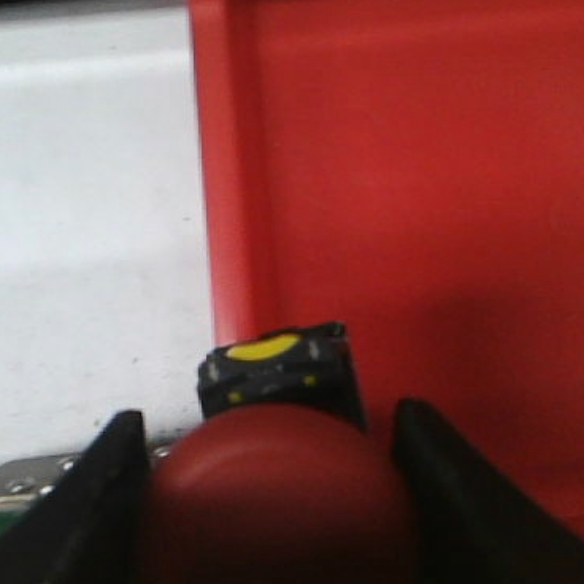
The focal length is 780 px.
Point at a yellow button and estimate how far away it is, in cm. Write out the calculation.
Location: (265, 348)
Edges: (231, 356), (299, 341)
Apparent size = sqrt((299 - 231)^2 + (356 - 341)^2) = 70 px
Real size: about 1.0 cm
Distance from the camera = focal length * real size / apparent size = 780 * 1.0 / 70 = 11.1 cm
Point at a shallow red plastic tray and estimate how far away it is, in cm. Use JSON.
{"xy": [491, 146], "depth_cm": 29.8}
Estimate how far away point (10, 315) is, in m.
0.297
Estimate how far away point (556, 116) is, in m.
0.299
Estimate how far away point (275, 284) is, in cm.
28.9
